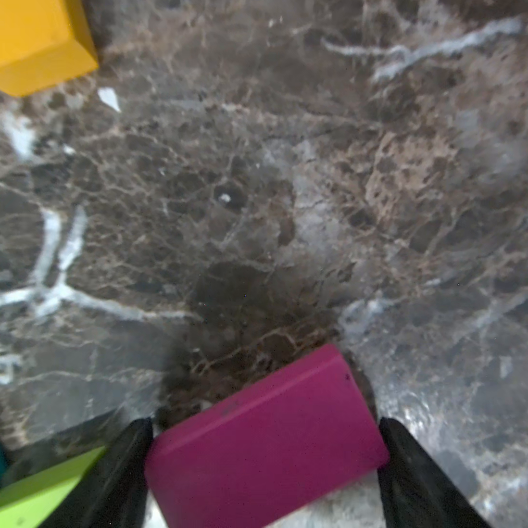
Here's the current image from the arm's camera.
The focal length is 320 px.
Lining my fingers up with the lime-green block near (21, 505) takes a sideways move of seven centimetres left.
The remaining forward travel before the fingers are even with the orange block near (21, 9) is four centimetres.
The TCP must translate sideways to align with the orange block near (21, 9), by seven centimetres left.
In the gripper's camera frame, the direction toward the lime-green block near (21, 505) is down.
